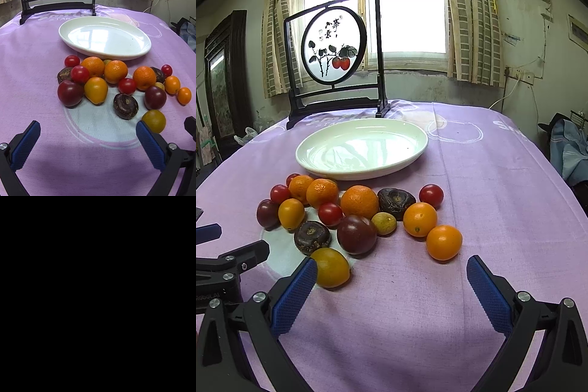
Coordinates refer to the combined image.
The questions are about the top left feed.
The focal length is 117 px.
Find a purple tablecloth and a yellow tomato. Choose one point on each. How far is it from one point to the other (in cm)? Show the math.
Purple tablecloth: at (13, 70), depth ≈ 22.7 cm
Yellow tomato: at (96, 90), depth ≈ 17.2 cm
Difference across the image ≈ 18.7 cm
Depth difference = 22.7 - 17.2 = 5.5 cm
Total distance = √(difference across the image² + depth difference²) = √(18.7² + 5.5²) = 19.5 cm
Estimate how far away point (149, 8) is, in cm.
88.1
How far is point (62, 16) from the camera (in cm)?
42.7
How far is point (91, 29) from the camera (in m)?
0.345
